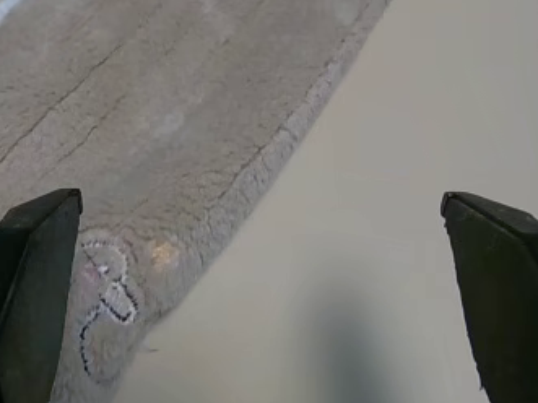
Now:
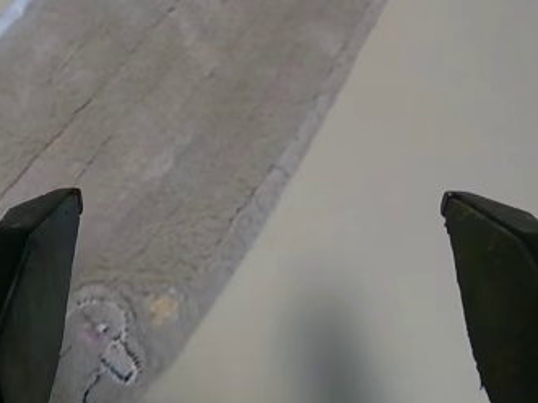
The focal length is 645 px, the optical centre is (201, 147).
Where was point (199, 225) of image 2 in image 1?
[204, 179]
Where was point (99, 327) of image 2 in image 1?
[101, 268]
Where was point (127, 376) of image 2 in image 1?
[125, 316]
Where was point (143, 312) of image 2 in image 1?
[144, 257]
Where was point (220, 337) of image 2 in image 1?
[218, 286]
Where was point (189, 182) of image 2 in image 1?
[197, 138]
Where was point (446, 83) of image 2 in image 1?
[460, 57]
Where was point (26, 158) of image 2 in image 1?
[41, 109]
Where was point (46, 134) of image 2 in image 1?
[61, 87]
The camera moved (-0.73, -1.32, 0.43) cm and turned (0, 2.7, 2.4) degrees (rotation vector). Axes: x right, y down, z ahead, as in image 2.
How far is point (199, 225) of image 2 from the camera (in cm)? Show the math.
Same point in image 1: (204, 179)
Lens distortion: small
Without the rotation = (204, 179) rotated by (0, -2.7, -2.4) degrees = (175, 180)
Shift in y = 180 - 225 = -45 px
Pixels from centre = 180 - 147 = 33 px
Depth = (focal length * move down - pixels from centre * move ahead) / shift = (645 * (-1.32) - 33 * 0.43) / (-45) = (-851.4 - 14.19) / (-45) = -865.59 / (-45) = 19.2 cm
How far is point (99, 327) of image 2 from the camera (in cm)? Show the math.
Same point in image 1: (101, 268)
Lens distortion: small
Without the rotation = (101, 268) rotated by (0, -2.7, -2.4) degrees = (75, 274)
Shift in y = 274 - 327 = -53 px
Pixels from centre = 274 - 147 = 127 px
Depth = (focal length * move down - pixels from centre * move ahead) / shift = (645 * (-1.32) - 127 * 0.43) / (-53) = (-851.4 - 54.61) / (-53) = -906.01 / (-53) = 17.1 cm
